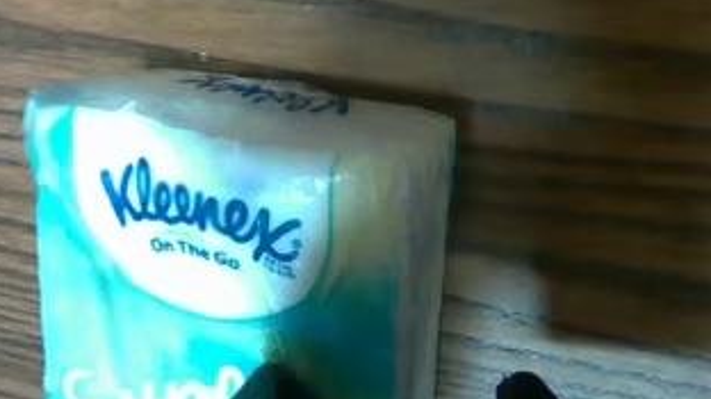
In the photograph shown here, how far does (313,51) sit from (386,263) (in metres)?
0.036

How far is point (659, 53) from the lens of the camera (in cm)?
8.8

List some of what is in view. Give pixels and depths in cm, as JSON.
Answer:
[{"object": "Kleenex pack", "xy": [242, 222], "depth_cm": 8.7}]

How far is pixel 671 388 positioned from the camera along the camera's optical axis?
0.103 meters

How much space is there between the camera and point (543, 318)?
106 mm

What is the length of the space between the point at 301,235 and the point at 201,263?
0.047 ft

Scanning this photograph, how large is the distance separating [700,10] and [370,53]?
0.143ft

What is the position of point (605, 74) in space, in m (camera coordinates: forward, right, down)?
(0.092, 0.032, -0.016)

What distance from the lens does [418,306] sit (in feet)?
0.318

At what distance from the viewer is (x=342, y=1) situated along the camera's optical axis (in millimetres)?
102

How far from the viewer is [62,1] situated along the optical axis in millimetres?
119

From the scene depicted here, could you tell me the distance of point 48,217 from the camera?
0.333 feet

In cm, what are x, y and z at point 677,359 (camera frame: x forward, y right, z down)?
(10.1, 4.5, 2.2)

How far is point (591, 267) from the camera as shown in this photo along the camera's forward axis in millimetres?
101
